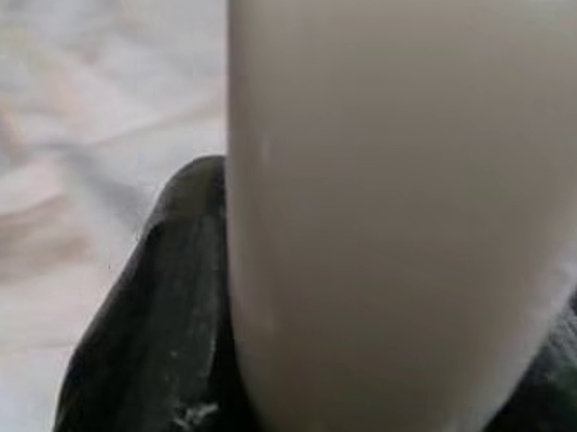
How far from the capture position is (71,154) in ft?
3.305

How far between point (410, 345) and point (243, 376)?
17 mm

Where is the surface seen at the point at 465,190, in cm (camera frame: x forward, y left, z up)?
(6.3, -1.6, 0.2)

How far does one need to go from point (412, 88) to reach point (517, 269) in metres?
0.021

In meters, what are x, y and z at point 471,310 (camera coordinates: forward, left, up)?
(0.070, -0.018, -0.009)

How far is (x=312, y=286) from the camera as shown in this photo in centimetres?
7.0

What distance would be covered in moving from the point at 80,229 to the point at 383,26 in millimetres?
913

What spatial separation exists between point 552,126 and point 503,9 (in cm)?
1.1

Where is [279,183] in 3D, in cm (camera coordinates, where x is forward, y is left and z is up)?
(6.7, 0.1, 0.3)

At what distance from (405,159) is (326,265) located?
0.53 inches

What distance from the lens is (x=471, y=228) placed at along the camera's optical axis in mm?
65

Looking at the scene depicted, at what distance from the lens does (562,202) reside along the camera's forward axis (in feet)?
0.213

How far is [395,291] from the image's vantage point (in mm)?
68

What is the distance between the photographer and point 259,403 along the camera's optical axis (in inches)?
2.76

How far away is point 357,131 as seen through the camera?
6.2 cm

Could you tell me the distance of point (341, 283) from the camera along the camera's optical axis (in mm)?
69

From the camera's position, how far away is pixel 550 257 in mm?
69
